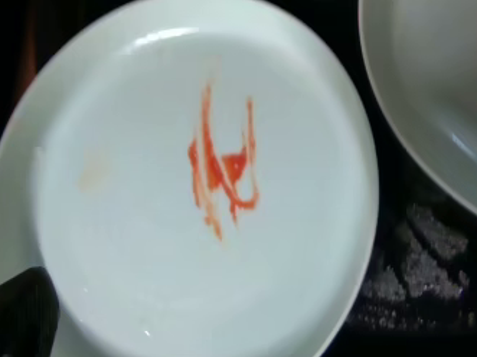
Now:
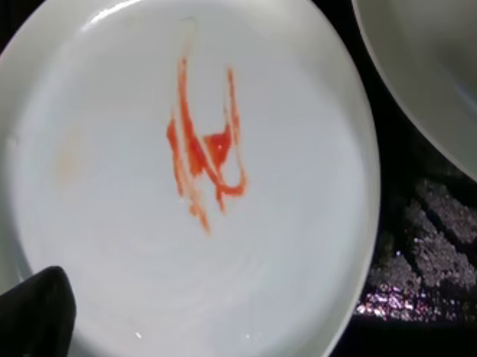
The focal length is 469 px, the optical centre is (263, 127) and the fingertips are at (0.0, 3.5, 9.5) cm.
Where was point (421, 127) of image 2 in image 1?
[413, 153]
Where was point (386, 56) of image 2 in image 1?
[388, 95]
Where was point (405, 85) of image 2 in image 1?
[402, 119]
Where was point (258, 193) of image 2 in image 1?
[268, 208]
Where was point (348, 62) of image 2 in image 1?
[356, 99]
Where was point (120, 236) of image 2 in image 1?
[136, 241]
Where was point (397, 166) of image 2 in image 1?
[391, 192]
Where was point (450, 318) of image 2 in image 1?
[431, 325]
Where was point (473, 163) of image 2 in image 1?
[458, 186]
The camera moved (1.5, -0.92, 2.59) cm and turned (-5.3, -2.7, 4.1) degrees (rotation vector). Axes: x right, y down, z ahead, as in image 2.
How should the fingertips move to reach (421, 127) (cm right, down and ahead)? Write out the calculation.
In image 1: (413, 153)
Lens distortion: small
Without the rotation = (413, 153) rotated by (5.3, 2.7, -4.1) degrees = (438, 98)
Shift in y = 98 − 127 = -29 px
Pixels from centre = 98 − 127 = -29 px
Depth = (focal length × move down − pixels from centre × move ahead) ÷ shift = (469 × (-0.92) − (-29) × 2.59) ÷ (-29) = (-431.48 − (-75.11)) ÷ (-29) = -356.37 ÷ (-29) = 12.3 cm
Right of the camera = (x − centre x) × depth ÷ focal length = (421 − 263) × 12.3 ÷ 469 = 4.1 cm
Down from the camera = (y − centre y) × depth ÷ focal length = (127 − 127) × 12.3 ÷ 469 = 0.0 cm
From the fingertips = (right, down, depth) − fingertips = (4.1, 0.0, 12.3) − (0.0, 3.5, 9.5) = (4.1, -3.5, 2.8) cm
Between the fingers? no
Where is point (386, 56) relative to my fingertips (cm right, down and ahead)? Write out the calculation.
In image 1: (388, 95)
Lens distortion: small
Without the rotation = (388, 95) rotated by (5.3, 2.7, -4.1) degrees = (409, 40)
Shift in x = 409 − 386 = 23 px
Pixels from centre = 409 − 263 = 146 px
Depth = (focal length × move right − pixels from centre × move ahead) ÷ shift = (469 × 1.5 − 146 × 2.59) ÷ 23 = (703.5 − 378.14) ÷ 23 = 325.36 ÷ 23 = 14.1 cm
Right of the camera = (x − centre x) × depth ÷ focal length = (386 − 263) × 14.1 ÷ 469 = 3.7 cm
Down from the camera = (y − centre y) × depth ÷ focal length = (56 − 127) × 14.1 ÷ 469 = -2.1 cm
From the fingertips = (right, down, depth) − fingertips = (3.7, -2.1, 14.1) − (0.0, 3.5, 9.5) = (3.7, -5.6, 4.6) cm
Between the fingers? no
